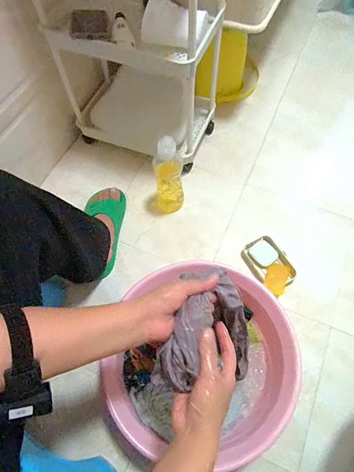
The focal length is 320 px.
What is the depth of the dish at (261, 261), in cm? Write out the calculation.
Edges: (255, 239), (286, 286)
True span ~ 13.9 cm
Apparent span = sqrt((286 - 255)**2 + (286 - 239)**2) = 56 px
Depth = focal length * true span / apparent span = 320 * 13.9 / 56 = 79.4 cm
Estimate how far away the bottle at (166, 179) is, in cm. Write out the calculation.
Edges: (166, 135), (169, 213)
True span ~ 19.3 cm
Apparent span = sqrt((169 - 166)**2 + (213 - 135)**2) = 78 px
Depth = focal length * true span / apparent span = 320 * 19.3 / 78 = 79.2 cm
